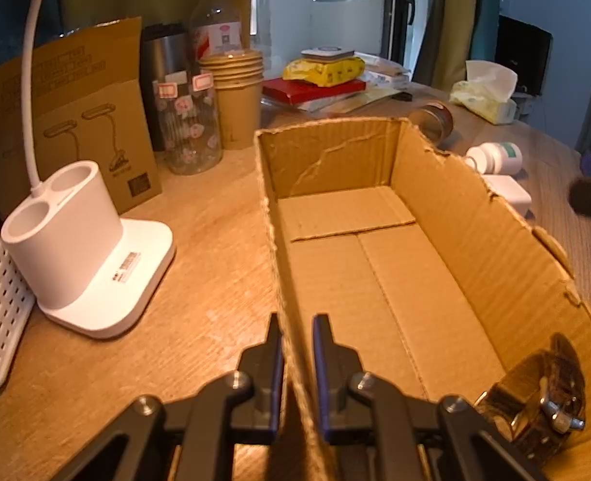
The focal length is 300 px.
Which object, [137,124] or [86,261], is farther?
[137,124]

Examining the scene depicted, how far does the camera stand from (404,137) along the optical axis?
0.222 metres

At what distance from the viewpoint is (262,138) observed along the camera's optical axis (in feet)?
0.684

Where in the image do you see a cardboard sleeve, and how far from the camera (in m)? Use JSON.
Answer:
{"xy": [77, 106], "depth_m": 0.168}

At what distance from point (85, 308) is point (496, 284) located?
0.251 metres

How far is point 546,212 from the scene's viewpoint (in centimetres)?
25.1

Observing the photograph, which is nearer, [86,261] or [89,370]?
[89,370]

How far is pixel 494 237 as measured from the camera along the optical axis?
0.466 feet

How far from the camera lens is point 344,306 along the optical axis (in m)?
0.171

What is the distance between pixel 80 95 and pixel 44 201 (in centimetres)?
9.1

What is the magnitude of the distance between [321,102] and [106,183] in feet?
1.124

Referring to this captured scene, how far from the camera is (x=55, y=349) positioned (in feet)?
0.453

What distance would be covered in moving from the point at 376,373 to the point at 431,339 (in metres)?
0.039

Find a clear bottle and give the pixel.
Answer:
(193, 131)

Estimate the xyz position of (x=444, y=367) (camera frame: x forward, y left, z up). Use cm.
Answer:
(13.6, -8.1, -6.9)

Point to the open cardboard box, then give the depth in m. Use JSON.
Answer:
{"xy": [444, 208], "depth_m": 0.185}

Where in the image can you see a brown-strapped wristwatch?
[541, 392]

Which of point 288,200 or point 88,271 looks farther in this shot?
point 288,200

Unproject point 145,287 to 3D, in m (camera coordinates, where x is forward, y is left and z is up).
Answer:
(0.168, 0.095, -0.029)

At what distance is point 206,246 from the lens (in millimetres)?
215

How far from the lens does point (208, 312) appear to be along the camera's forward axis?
17.1 centimetres
